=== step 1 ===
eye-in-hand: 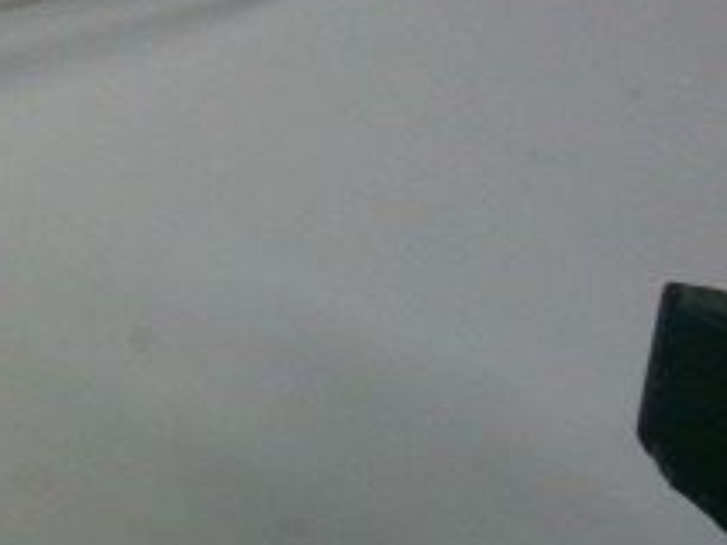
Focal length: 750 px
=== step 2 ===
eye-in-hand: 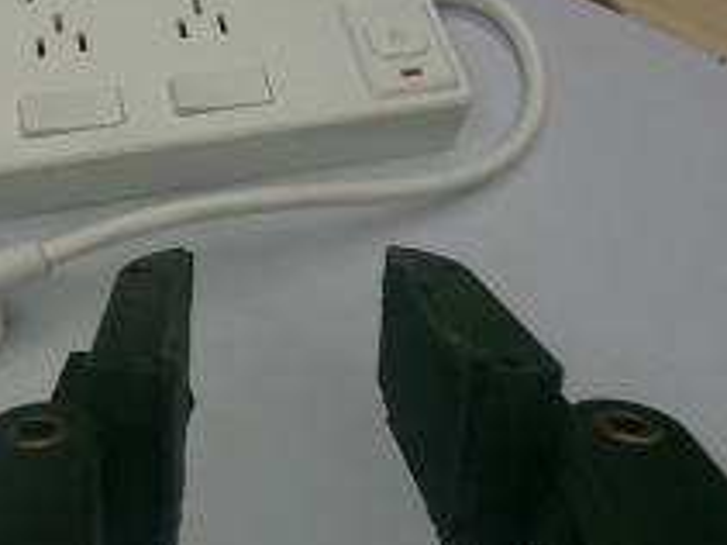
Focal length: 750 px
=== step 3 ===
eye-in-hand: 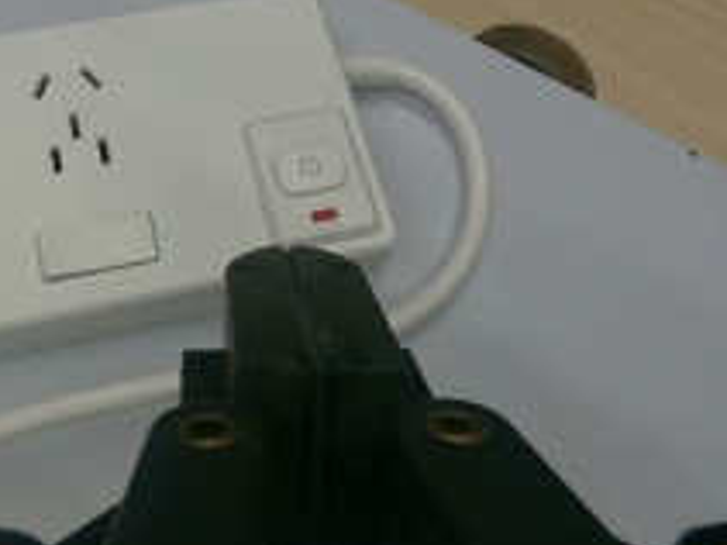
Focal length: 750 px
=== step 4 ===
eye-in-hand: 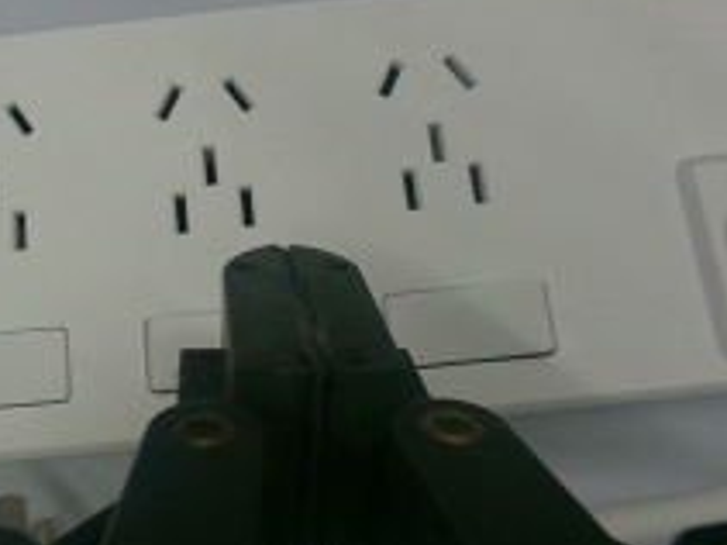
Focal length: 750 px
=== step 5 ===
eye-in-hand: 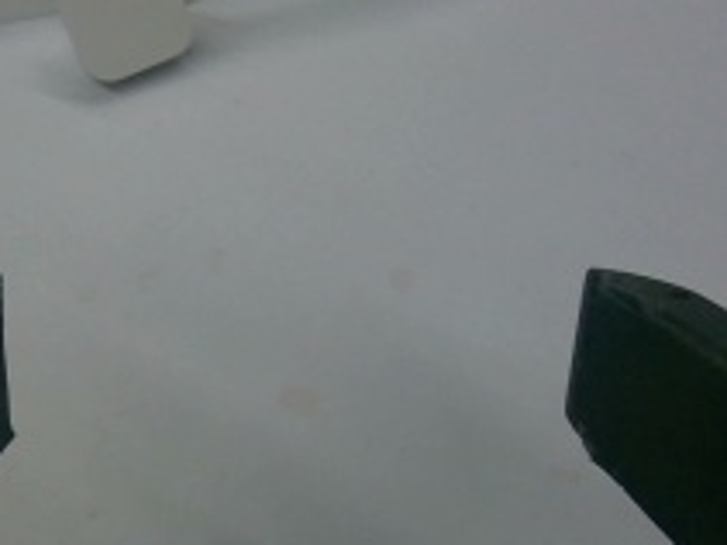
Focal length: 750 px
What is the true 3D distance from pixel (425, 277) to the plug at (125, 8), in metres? roughly 0.120 meters
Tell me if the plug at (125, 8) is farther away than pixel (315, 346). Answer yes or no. yes
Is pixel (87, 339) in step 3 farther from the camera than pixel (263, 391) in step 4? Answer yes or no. yes
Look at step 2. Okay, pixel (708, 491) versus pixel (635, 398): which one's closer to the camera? pixel (708, 491)
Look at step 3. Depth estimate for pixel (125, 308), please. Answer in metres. roughly 0.182 meters
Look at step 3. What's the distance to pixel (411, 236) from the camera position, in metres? roughly 0.229 meters
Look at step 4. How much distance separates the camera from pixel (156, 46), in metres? roughly 0.149 meters
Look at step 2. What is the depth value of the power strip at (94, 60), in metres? roughly 0.216 meters
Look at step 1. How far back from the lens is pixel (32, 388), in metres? roughly 0.172 meters
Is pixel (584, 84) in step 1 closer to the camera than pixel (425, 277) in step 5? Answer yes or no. no
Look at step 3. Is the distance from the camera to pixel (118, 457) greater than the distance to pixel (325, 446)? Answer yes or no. yes
